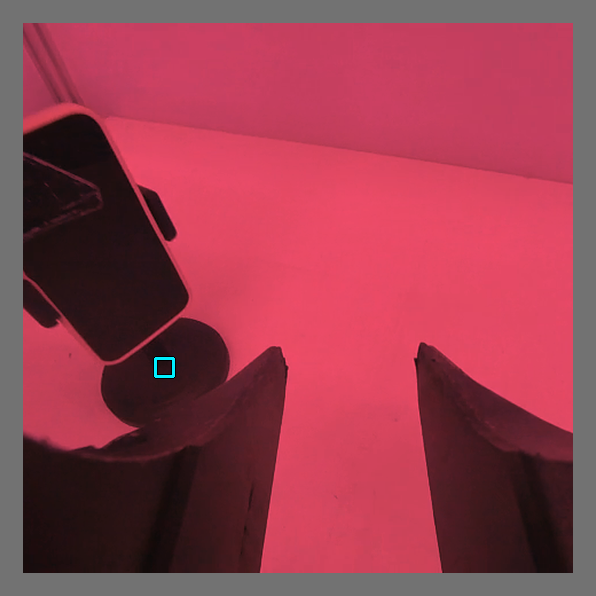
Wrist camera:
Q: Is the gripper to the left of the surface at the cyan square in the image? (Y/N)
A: N
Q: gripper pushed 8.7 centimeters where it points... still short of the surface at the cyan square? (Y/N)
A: Y
